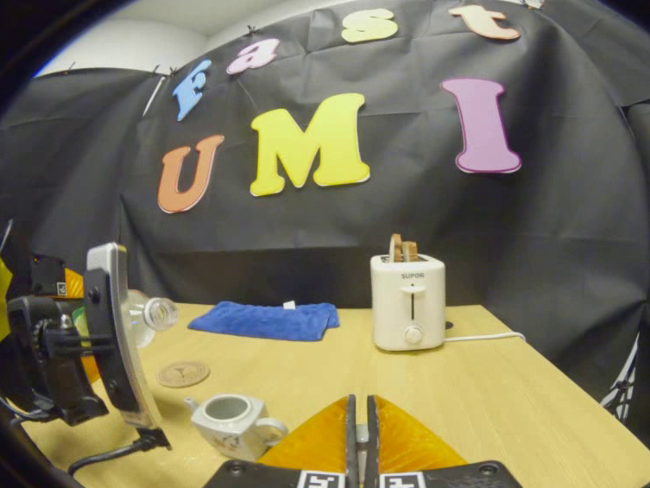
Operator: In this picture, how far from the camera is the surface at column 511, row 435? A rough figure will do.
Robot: Maybe 16 cm.
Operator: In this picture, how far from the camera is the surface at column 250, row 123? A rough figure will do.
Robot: Maybe 83 cm.
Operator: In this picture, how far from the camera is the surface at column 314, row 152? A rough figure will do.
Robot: Maybe 74 cm.
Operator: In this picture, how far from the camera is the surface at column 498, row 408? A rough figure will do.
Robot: Maybe 21 cm.
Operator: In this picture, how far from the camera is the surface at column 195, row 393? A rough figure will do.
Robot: Maybe 31 cm.
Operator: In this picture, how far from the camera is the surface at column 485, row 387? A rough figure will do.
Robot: Maybe 27 cm.
